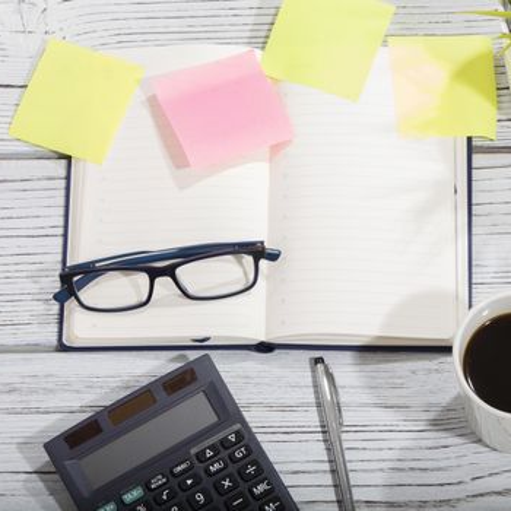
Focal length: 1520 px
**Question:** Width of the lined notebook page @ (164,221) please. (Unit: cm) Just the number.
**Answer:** 13.3

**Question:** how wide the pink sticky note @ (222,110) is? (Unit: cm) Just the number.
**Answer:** 7.5

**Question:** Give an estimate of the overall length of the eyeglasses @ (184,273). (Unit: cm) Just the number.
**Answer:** 15.6

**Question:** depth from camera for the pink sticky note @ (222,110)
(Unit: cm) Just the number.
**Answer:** 104.6

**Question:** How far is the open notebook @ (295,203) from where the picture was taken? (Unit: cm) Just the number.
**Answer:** 102.3

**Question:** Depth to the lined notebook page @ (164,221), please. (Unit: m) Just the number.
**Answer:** 1.033

